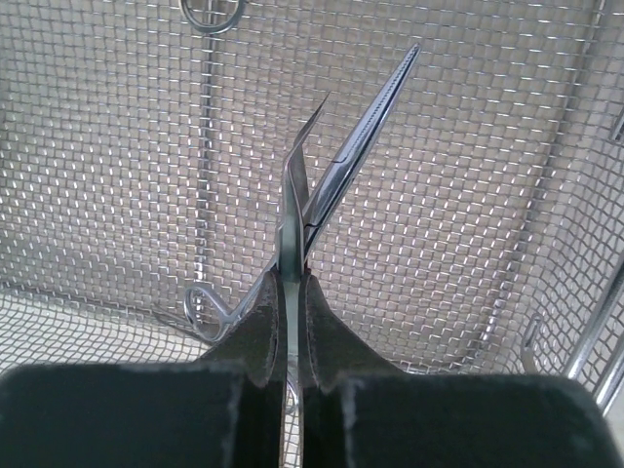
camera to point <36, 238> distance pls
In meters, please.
Approximately 0.228 meters.
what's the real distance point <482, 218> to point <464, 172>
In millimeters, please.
Approximately 24 millimeters.
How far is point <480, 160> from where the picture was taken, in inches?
Approximately 7.3 inches.
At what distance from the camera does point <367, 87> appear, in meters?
Approximately 0.179 meters.
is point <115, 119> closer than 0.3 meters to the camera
Yes.
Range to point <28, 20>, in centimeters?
Approximately 18.4 centimeters.
